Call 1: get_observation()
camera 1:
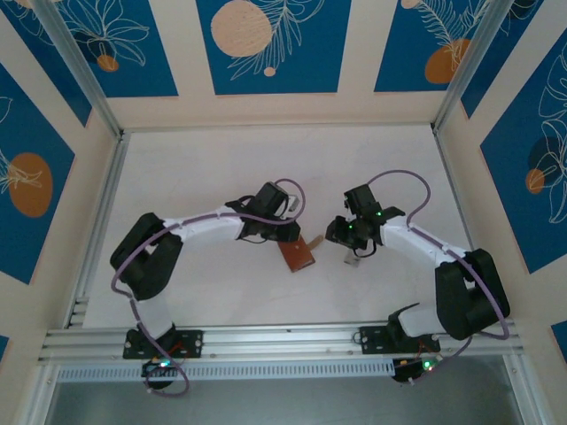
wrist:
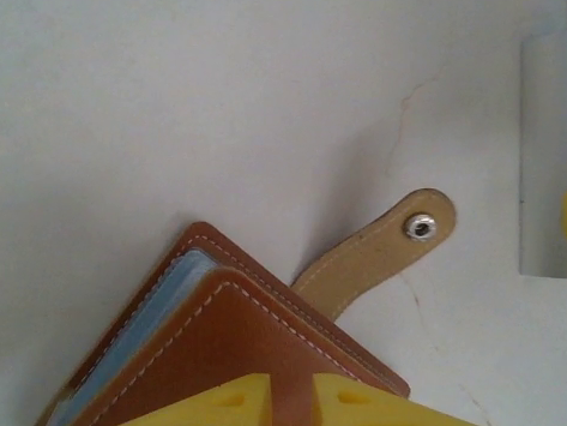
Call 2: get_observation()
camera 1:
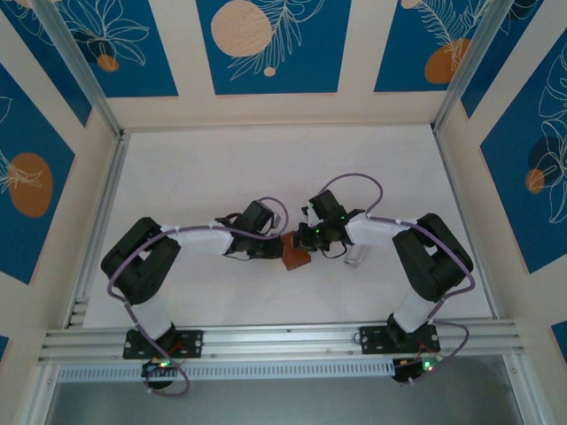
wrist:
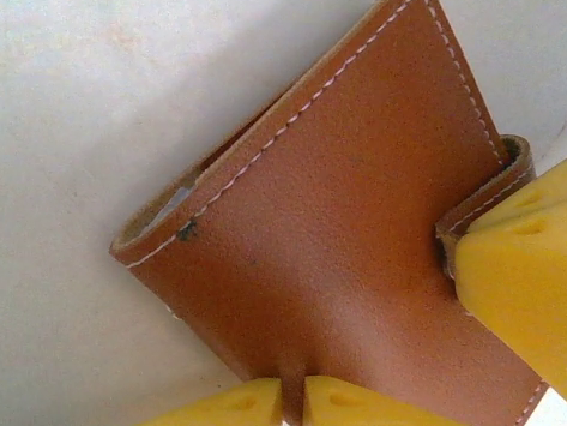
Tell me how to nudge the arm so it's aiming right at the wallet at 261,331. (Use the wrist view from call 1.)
6 mm left and 7 mm up
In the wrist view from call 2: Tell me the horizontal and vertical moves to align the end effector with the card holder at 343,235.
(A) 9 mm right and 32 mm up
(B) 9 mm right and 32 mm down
A
